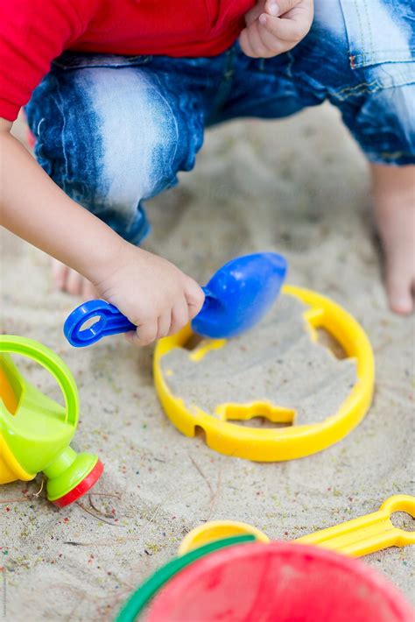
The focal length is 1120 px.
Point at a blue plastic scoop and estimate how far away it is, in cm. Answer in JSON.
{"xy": [218, 308], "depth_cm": 90.7}
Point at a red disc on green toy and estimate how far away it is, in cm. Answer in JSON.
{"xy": [80, 486], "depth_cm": 82.0}
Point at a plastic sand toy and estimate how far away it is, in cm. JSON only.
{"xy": [284, 435], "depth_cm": 87.2}
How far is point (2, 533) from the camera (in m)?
0.81
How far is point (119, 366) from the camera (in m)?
0.96
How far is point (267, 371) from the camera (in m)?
0.93
